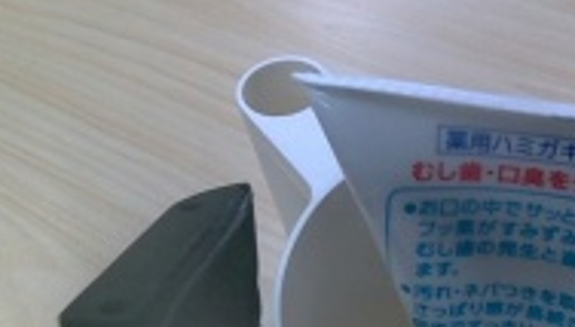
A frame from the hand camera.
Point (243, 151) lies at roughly 28.7cm from the camera.
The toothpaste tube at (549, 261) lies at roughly 8.7cm from the camera.
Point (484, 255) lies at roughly 8.9cm from the camera.
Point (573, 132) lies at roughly 7.7cm from the camera.
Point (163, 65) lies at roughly 33.0cm from the camera.
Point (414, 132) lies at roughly 8.3cm from the camera.
